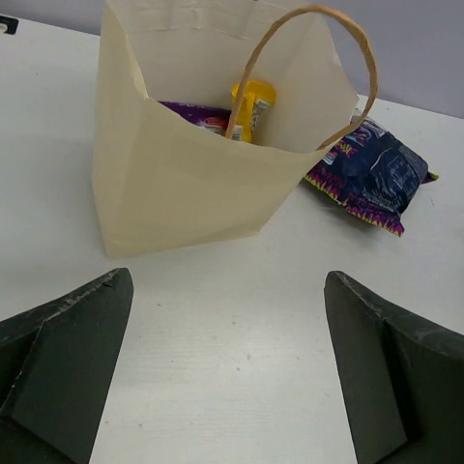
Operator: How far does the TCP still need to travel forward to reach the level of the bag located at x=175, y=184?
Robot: 0.154 m.
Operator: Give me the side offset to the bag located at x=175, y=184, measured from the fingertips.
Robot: 0.050 m left.
